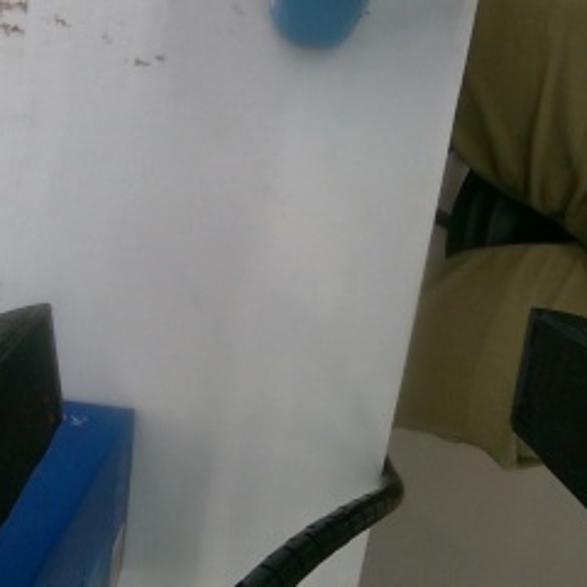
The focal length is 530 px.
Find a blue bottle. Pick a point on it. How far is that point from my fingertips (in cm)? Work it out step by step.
Where the fingertips would meet: at (278, 330), depth ≈ 11.4 cm
Blue bottle: at (316, 23), depth ≈ 24.2 cm
Forward = object depth - fingertip depth = 24.2 - 11.4 = 12.8 cm
Right of the fingertips ≈ 2.9 cm
Down from the fingertips ≈ -13.2 cm
Distance = sqrt(forward^2 + right^2 + down^2) = sqrt(12.8^2 + 2.9^2 + (-13.2)^2) = 18.6 cm
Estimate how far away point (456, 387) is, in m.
0.40
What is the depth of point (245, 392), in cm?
28.4
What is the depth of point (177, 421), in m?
0.29
